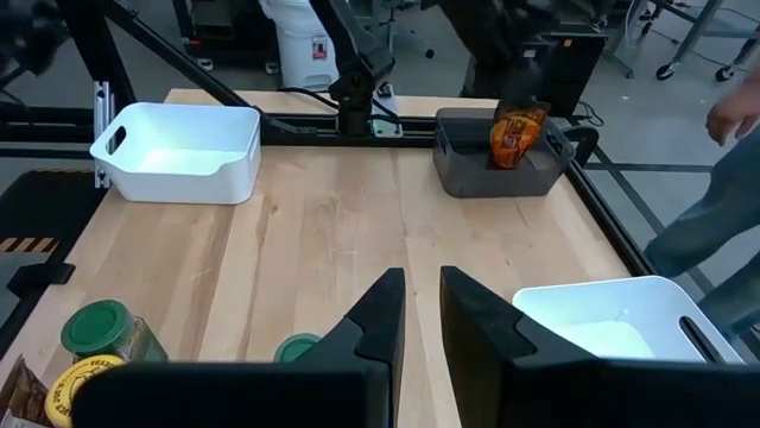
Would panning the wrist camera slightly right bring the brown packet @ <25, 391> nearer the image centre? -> no
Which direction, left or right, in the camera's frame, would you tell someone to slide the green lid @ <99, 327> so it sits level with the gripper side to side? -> right
